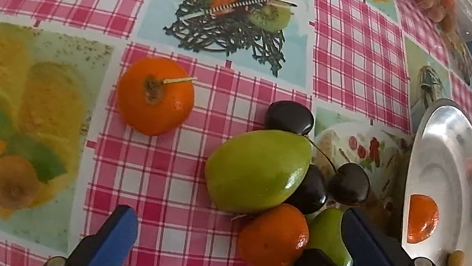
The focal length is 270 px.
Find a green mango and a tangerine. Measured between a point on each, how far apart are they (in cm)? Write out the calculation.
Green mango: at (256, 169), depth ≈ 11.5 cm
Tangerine: at (154, 104), depth ≈ 10.7 cm
Gap in the image plane ≈ 5.1 cm
Depth gap = 11.5 - 10.7 = 0.8 cm
Distance = sqrt(gap in the image plane^2 + depth gap^2) = sqrt(5.1^2 + 0.8^2) = 5.2 cm
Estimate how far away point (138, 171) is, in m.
0.13
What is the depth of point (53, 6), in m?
0.12
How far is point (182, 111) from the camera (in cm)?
11.6
